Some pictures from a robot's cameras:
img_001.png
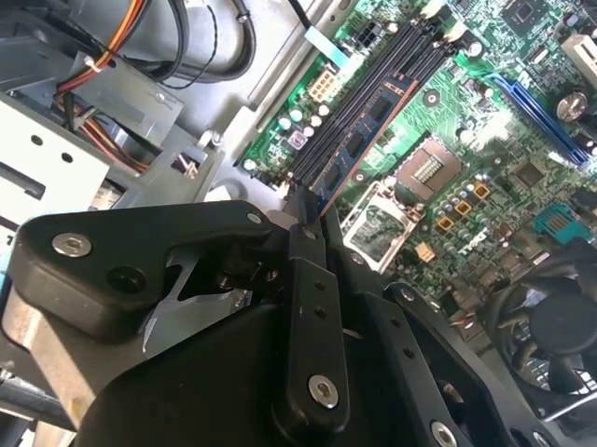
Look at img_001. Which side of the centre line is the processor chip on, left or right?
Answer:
right
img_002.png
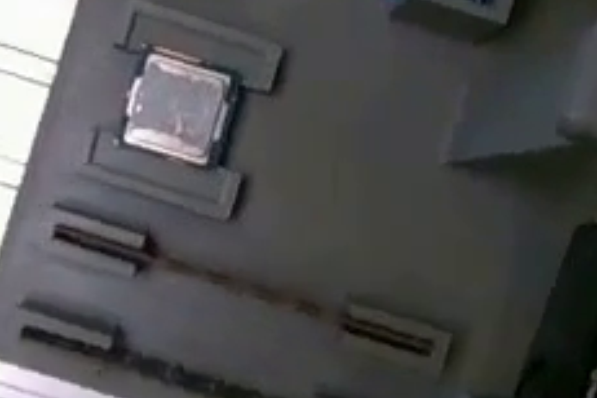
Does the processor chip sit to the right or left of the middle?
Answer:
left
